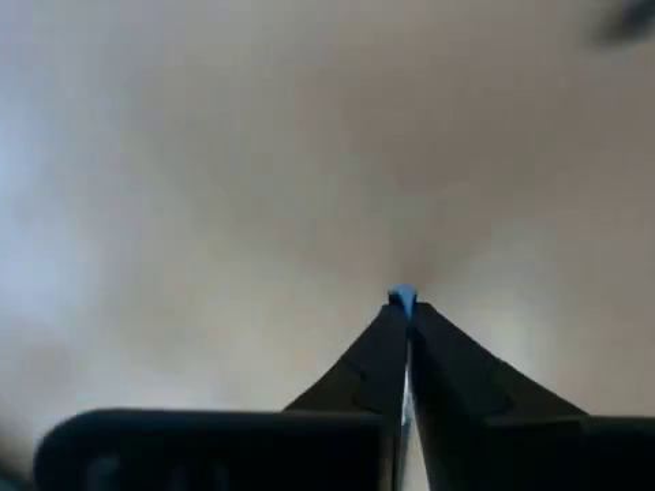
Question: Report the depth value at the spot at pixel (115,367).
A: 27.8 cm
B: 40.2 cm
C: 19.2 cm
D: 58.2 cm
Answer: C

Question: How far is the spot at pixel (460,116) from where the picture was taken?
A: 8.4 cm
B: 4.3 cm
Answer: A

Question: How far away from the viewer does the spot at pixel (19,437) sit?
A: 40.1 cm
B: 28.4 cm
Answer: B

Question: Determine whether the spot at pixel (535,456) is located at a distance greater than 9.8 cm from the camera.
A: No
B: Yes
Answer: A

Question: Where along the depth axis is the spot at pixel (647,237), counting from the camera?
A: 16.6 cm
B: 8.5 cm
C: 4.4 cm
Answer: B

